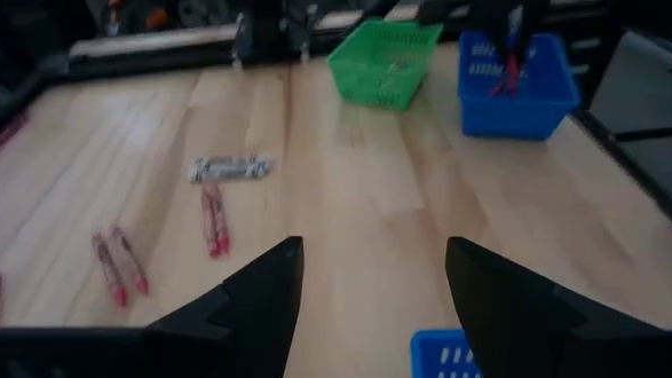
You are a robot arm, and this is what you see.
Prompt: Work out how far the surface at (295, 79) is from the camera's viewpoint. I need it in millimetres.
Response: Approx. 545 mm.

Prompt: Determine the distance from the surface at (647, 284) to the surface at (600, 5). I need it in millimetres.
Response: Approx. 540 mm.

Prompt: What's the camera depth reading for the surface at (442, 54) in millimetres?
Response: Approx. 565 mm.

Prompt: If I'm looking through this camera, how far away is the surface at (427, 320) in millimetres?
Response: Approx. 259 mm.

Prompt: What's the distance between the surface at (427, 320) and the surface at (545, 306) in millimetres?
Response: Approx. 209 mm.

